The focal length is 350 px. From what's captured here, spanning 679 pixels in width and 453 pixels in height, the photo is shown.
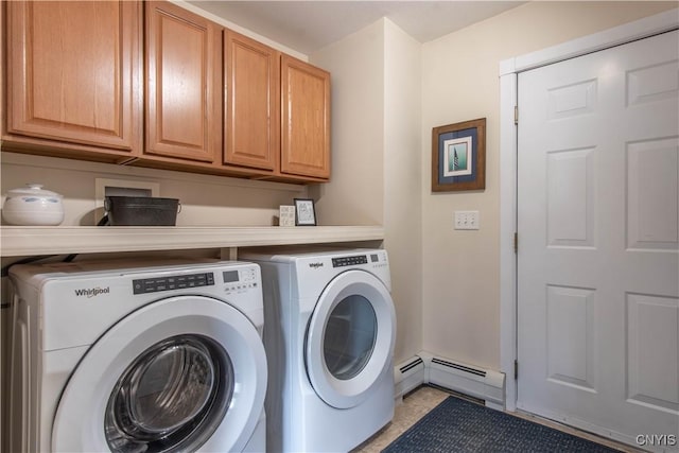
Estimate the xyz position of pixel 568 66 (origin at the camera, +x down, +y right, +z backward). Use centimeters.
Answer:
(-83, 119, -183)

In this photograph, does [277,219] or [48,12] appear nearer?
[48,12]

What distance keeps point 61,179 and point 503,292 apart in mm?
2295

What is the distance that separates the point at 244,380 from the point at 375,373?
2.31 ft

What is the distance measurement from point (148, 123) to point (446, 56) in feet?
5.92

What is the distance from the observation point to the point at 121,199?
132 centimetres

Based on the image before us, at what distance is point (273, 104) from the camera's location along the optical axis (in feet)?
6.37

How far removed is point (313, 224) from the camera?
221 cm

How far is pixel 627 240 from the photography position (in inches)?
66.0

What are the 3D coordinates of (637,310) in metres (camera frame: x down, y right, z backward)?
(0.39, 1.40, -1.66)

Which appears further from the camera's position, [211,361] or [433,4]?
[433,4]

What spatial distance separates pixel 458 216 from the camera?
2.21m

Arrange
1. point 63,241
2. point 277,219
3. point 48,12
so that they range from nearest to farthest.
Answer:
point 63,241 → point 48,12 → point 277,219

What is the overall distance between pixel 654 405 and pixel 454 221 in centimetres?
128

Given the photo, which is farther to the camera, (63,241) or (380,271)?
(380,271)

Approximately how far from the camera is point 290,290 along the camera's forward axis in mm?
1438

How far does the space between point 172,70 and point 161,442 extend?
1.46 meters

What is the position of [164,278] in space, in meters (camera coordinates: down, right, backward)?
(0.16, -0.53, -1.07)

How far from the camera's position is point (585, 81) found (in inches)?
70.2

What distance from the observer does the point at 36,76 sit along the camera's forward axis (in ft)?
4.00

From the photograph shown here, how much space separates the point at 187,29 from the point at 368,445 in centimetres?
213

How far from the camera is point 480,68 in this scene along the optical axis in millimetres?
2121

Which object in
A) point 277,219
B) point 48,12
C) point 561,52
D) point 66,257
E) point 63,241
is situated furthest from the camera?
point 277,219
